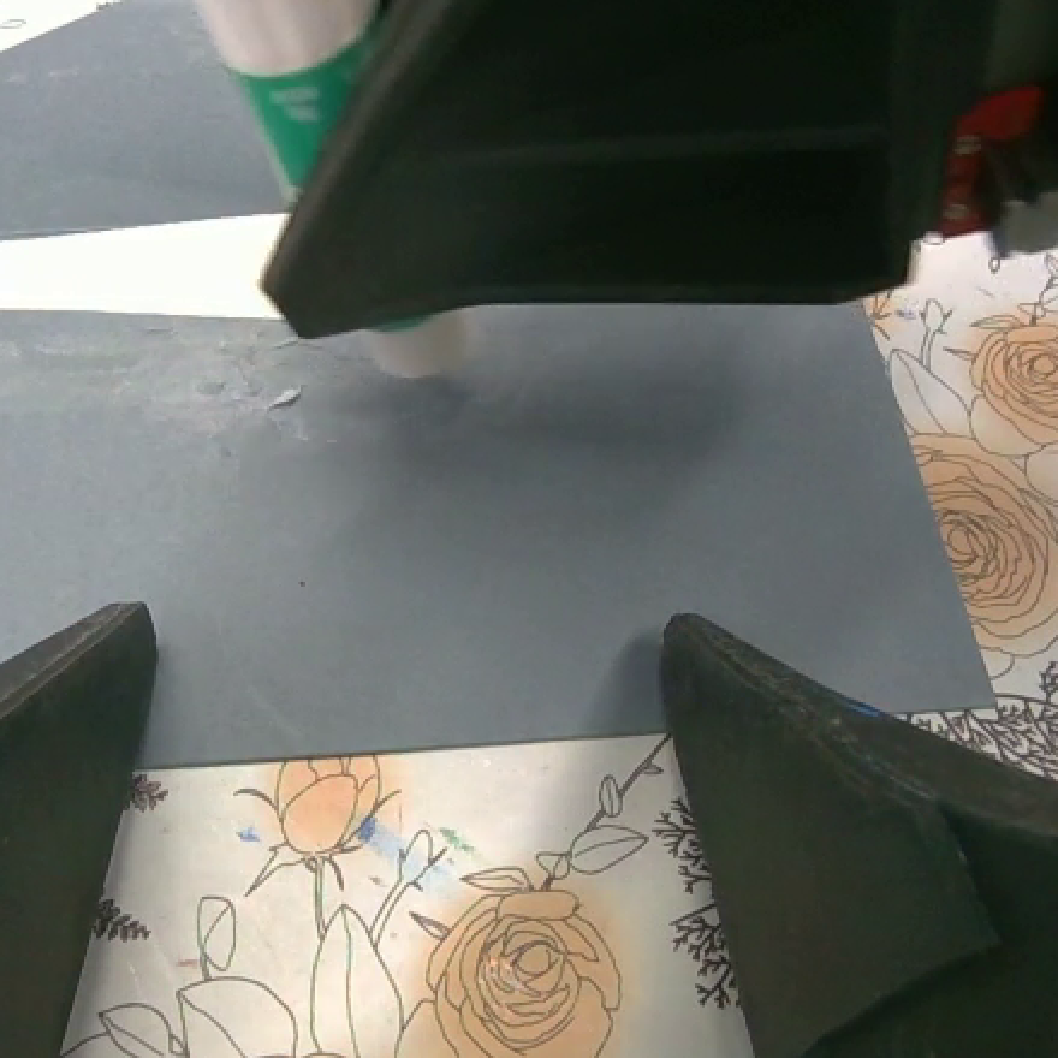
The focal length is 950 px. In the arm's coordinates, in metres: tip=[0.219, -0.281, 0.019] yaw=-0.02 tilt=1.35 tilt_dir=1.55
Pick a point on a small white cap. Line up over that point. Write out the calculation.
Small white cap: pixel (429, 347)
Going straight down, the gripper lands at: (404, 643)
Gap right in the image ≈ 0.003 m
Gap up in the image ≈ 0.042 m
Image right, in the arm's axes = (cos(yaw), sin(yaw)) = (cos(-0.02), sin(-0.02)) = (1.000, -0.020)
Image up, in the arm's axes = (-sin(yaw), cos(yaw)) = (0.020, 1.000)
Move = gap right × image right + gap up × image up = 0.003 × (1.000, -0.020) + 0.042 × (0.020, 1.000) = (0.004, 0.042) m
Target = tip + move = (0.219, -0.281) + (0.004, 0.042) = (0.223, -0.239) m
Distance to move = √(0.004² + 0.042²) = 0.042 m
Lined up to begin with (within 0.02 m)? 0.042 ≥ 0.02, so no
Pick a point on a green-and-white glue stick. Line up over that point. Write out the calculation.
Green-and-white glue stick: pixel (284, 3)
Going straight down, the gripper lands at: (404, 643)
Gap right in the image ≈ -0.015 m
Gap up in the image ≈ 0.041 m
Image right, in the arm's axes = (cos(yaw), sin(yaw)) = (cos(-0.02), sin(-0.02)) = (1.000, -0.020)
Image up, in the arm's axes = (-sin(yaw), cos(yaw)) = (0.020, 1.000)
Move = gap right × image right + gap up × image up = -0.015 × (1.000, -0.020) + 0.041 × (0.020, 1.000) = (-0.014, 0.041) m
Target = tip + move = (0.219, -0.281) + (-0.014, 0.041) = (0.205, -0.240) m
Distance to move = √((-0.014)² + 0.041²) = 0.043 m
Lined up to begin with (within 0.02 m)? 0.043 ≥ 0.02, so no
